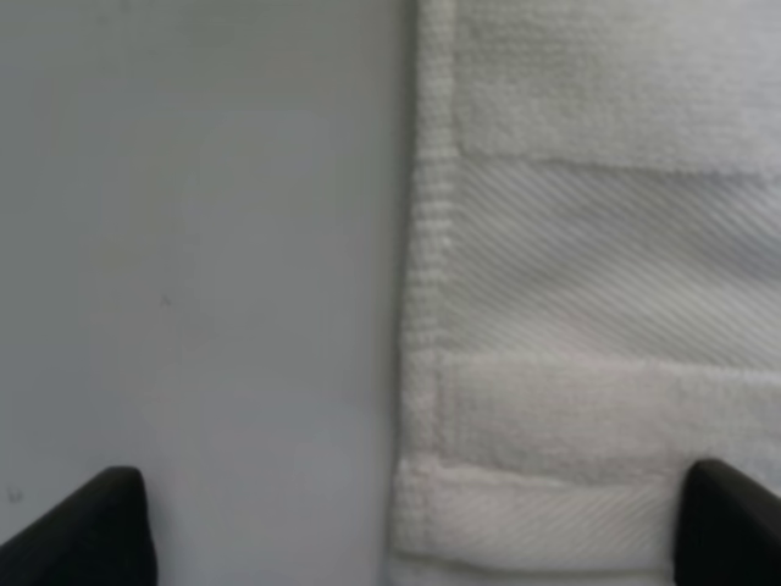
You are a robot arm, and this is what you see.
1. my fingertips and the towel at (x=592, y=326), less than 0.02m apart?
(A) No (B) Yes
A
